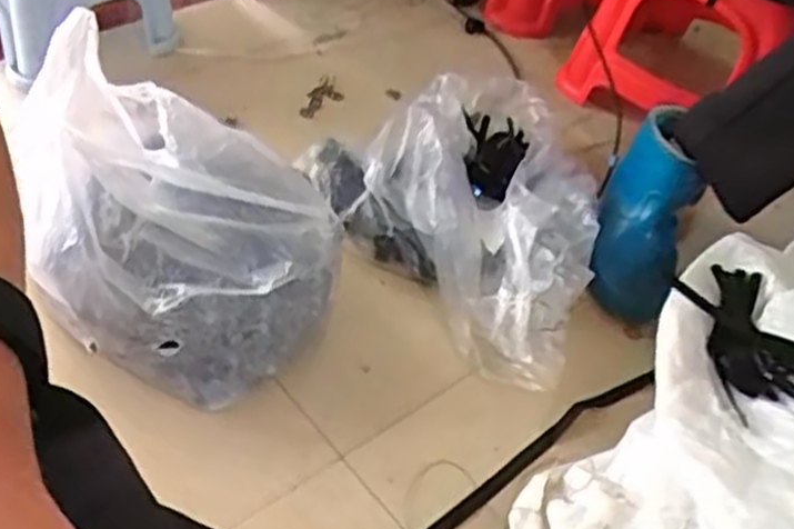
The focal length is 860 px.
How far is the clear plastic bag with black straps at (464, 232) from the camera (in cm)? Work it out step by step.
Edge pixels: (327, 140), (556, 381)
Physical size ≈ 38.2 cm
Apparent size = √((556 − 327)² + (381 − 140)²) = 332 px
Depth = focal length × physical size ÷ apparent size = 860 × 38.2 ÷ 332 = 99.0 cm
